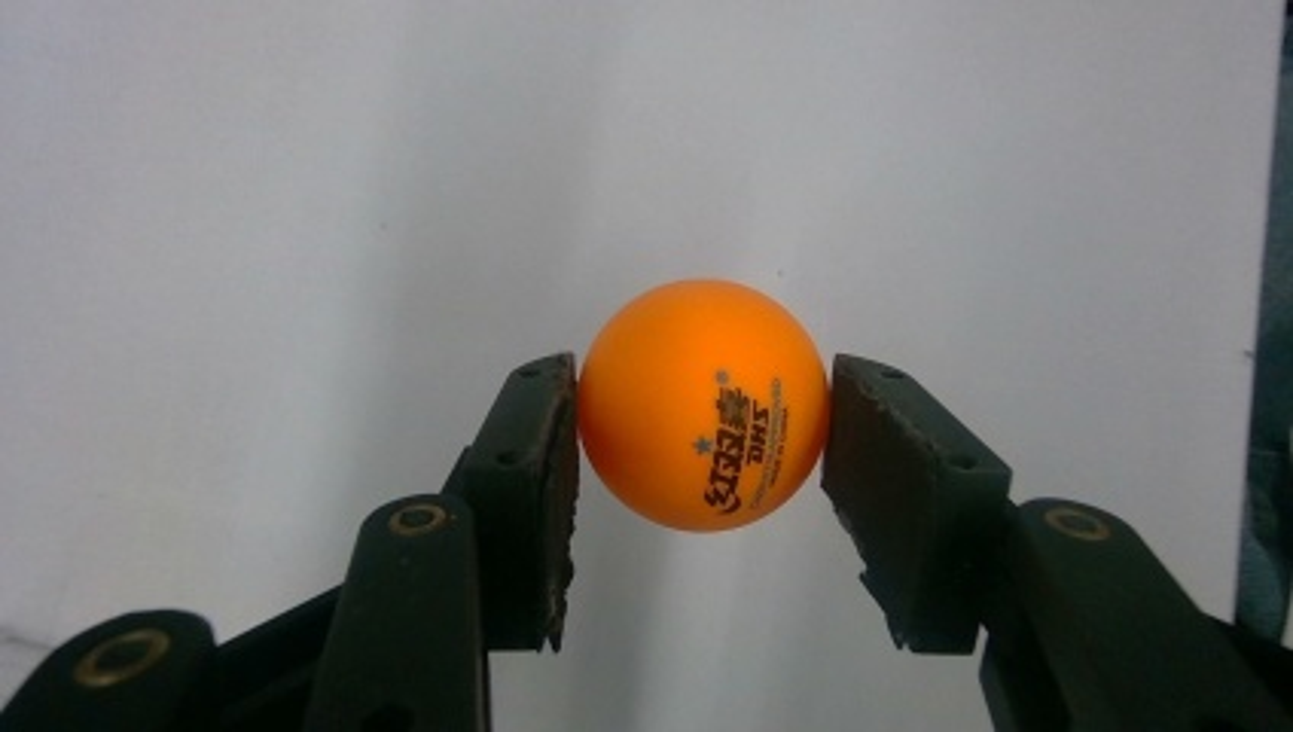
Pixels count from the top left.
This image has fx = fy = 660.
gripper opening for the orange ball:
1.3 inches
